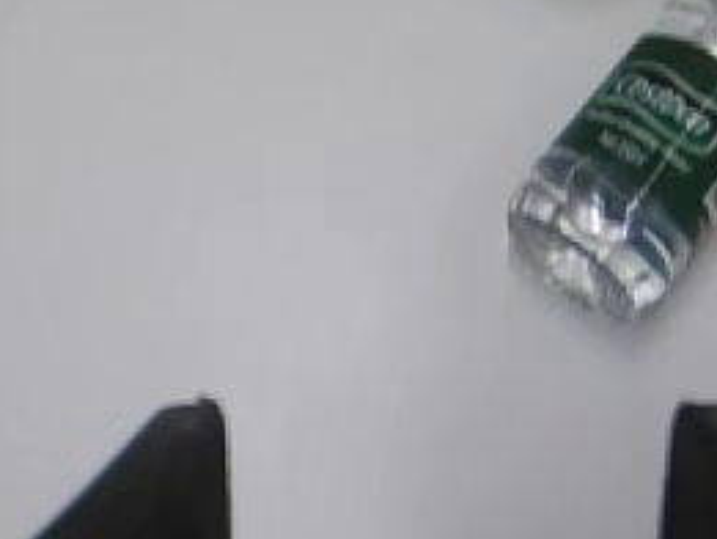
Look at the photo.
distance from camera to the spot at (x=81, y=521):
98mm
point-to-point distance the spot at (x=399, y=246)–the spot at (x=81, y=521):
379mm
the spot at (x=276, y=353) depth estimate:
465mm
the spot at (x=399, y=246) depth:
474mm
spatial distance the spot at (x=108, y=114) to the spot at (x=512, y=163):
149mm
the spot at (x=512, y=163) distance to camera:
482mm
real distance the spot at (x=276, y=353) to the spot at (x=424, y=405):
53mm
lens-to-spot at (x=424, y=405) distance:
457mm
